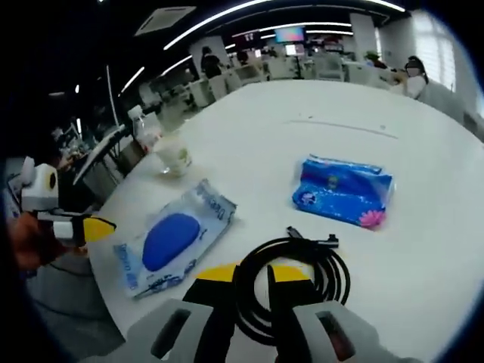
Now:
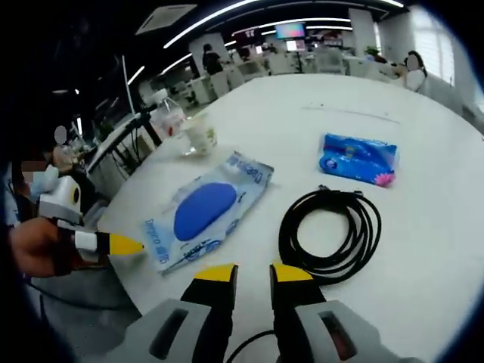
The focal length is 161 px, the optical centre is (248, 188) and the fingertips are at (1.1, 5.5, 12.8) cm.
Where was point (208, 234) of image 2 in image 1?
[170, 269]
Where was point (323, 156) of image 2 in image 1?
[299, 188]
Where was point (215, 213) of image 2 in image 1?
[178, 247]
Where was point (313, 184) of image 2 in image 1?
[282, 224]
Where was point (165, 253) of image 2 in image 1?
[134, 280]
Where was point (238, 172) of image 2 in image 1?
[203, 203]
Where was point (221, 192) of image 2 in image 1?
[185, 225]
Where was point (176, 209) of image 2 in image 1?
[146, 237]
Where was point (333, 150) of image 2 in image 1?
[313, 181]
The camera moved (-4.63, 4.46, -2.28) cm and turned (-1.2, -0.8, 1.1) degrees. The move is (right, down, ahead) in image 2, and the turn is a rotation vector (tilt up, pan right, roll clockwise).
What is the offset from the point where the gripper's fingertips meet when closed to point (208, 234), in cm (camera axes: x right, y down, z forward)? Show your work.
In image 1: (170, 269)
Lens distortion: too large to triangulate
Depth by eye ≈ 20.2 cm
Right of the camera ≈ -5.4 cm
Down from the camera ≈ 6.1 cm
From the fingertips = (right, down, depth) − fingertips = (-5.4, 6.1, 20.2) − (1.1, 5.5, 12.8) = (-6.5, 0.6, 7.4) cm
Would the fingertips close on that exact spot? no
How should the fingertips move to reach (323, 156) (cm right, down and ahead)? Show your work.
In image 1: (299, 188)
Lens distortion: too large to triangulate
Depth by eye ≈ 23.0 cm
Right of the camera ≈ 11.7 cm
Down from the camera ≈ -5.1 cm
From the fingertips = (right, down, depth) − fingertips = (11.7, -5.1, 23.0) − (1.1, 5.5, 12.8) = (10.6, -10.6, 10.2) cm
Would the fingertips close on that exact spot? no
